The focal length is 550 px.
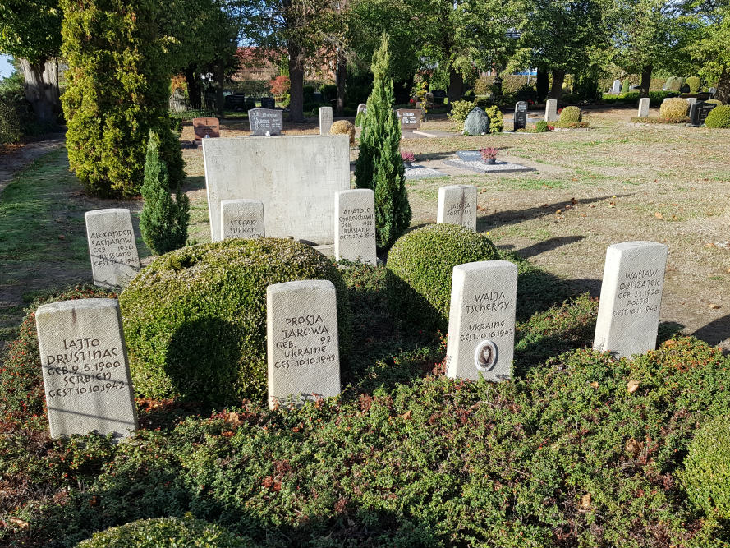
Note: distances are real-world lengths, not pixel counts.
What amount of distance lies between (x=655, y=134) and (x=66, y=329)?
26.3 m

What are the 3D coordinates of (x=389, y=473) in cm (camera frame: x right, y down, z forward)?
(18, 146, 402)

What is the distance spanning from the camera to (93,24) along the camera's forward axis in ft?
42.7

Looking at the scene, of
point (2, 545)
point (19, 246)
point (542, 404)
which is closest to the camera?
point (2, 545)

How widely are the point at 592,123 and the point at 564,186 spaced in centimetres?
1835

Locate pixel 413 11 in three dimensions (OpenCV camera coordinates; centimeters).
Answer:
(312, -1688, 3538)

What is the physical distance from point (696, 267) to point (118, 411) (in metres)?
8.43

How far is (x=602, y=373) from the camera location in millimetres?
5302

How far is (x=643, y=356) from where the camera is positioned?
5.61m

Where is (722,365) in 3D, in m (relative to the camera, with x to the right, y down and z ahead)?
(3.43, 0.88, 5.29)

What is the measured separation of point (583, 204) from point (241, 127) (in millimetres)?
22667

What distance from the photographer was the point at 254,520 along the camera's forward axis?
3624 millimetres

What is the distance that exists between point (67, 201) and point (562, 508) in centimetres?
1378

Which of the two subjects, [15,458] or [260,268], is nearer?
[15,458]

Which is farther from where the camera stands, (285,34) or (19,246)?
(285,34)

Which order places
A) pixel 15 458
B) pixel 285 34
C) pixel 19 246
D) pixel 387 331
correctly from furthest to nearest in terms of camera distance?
pixel 285 34
pixel 19 246
pixel 387 331
pixel 15 458

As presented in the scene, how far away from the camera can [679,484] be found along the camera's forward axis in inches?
161

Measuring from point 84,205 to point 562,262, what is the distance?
1116 cm

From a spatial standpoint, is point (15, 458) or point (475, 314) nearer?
point (15, 458)

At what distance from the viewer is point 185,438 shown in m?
4.38

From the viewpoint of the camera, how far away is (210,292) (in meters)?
4.89

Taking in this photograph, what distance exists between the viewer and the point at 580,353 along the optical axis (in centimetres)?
568

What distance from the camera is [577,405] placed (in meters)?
4.82
